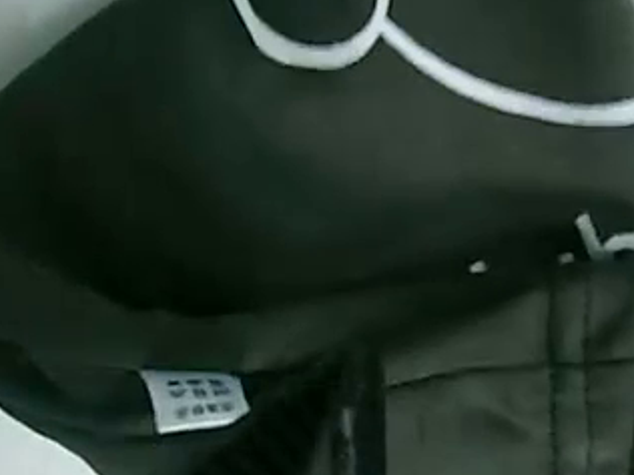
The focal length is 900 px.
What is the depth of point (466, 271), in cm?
17.2
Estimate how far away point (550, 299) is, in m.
0.165
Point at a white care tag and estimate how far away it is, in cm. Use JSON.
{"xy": [187, 401], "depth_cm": 16.7}
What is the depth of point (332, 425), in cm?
11.9
